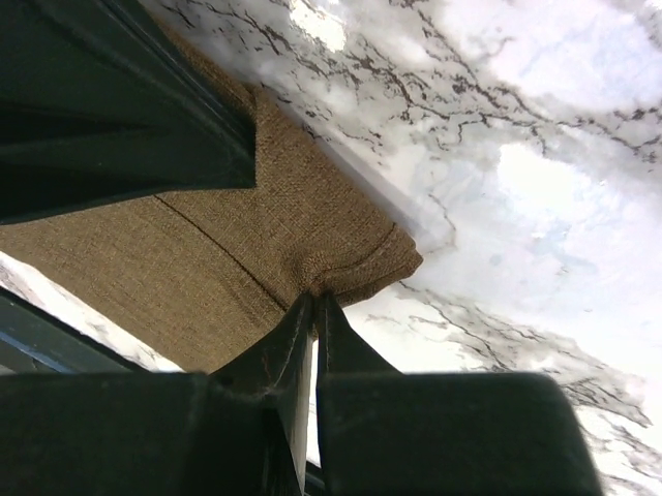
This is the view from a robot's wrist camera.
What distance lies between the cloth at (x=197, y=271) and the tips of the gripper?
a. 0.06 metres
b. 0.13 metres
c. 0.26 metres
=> a.
